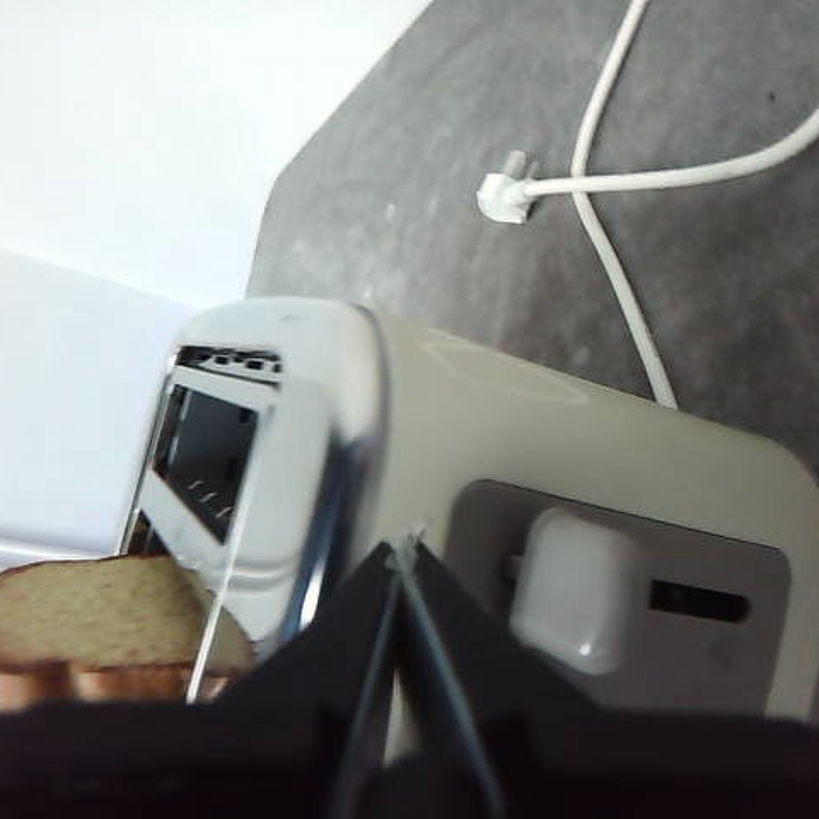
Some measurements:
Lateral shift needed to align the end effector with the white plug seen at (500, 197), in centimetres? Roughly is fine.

right: 5 cm

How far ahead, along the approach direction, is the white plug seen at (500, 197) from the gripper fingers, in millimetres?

~361 mm

